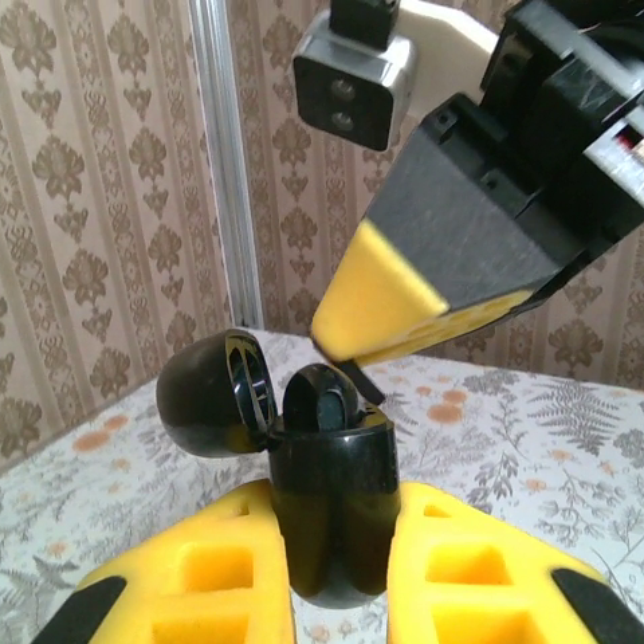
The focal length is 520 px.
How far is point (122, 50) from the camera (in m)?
0.667
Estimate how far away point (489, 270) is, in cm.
14.1
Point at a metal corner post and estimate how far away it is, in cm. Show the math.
Pixel: (211, 34)
Opposite edges: (210, 165), (245, 162)
Span in pixels = √((245 − 210)² + (165 − 162)²) = 35 px
True span ≈ 5.6 cm
Depth = focal length × true span ÷ span in pixels = 520 × 5.6 ÷ 35 = 83.2 cm
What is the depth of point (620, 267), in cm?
64.4
